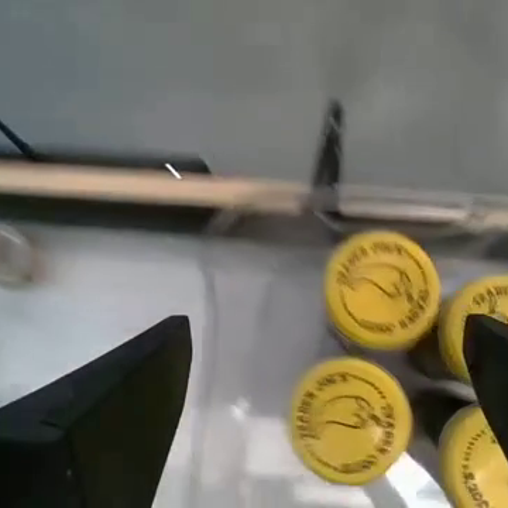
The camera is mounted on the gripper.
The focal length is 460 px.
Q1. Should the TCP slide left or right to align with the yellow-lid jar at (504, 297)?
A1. right

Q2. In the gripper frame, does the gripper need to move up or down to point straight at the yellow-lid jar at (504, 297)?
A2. down

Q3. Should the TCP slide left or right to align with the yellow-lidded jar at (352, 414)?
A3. right

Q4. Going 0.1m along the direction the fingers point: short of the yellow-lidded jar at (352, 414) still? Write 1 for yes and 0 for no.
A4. 0

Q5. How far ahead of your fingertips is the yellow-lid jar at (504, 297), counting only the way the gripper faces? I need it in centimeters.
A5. 7.5cm

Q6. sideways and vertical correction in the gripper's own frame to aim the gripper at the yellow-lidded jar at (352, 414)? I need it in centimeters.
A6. right: 1.6cm; down: 7.2cm

